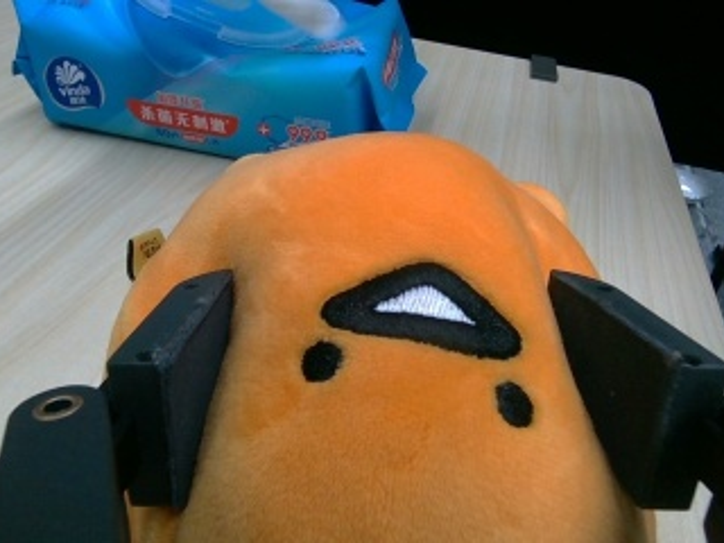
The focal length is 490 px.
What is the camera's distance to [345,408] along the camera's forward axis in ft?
0.24

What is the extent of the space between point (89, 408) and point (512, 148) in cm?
29.6

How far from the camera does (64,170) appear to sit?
253 millimetres

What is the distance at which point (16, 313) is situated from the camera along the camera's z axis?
0.606 feet

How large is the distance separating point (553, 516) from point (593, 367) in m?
0.03

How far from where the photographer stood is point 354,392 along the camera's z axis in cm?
7.3

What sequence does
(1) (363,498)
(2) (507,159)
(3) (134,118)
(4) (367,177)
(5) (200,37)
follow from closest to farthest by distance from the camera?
(1) (363,498), (4) (367,177), (5) (200,37), (3) (134,118), (2) (507,159)

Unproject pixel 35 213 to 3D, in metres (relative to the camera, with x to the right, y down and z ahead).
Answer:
(-0.155, -0.027, 0.226)

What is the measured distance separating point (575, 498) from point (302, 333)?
46 millimetres

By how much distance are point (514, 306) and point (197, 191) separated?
0.20 m

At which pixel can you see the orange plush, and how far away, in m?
(399,340), 0.079 m

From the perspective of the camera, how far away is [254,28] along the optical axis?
0.25 metres

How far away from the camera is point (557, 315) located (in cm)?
9.3

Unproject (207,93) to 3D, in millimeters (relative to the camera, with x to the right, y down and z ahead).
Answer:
(-77, -88, 240)

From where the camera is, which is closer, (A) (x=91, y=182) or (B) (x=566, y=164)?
(A) (x=91, y=182)

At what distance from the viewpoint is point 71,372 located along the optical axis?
16.9 cm

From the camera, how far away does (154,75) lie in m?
0.24

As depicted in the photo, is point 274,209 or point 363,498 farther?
point 274,209
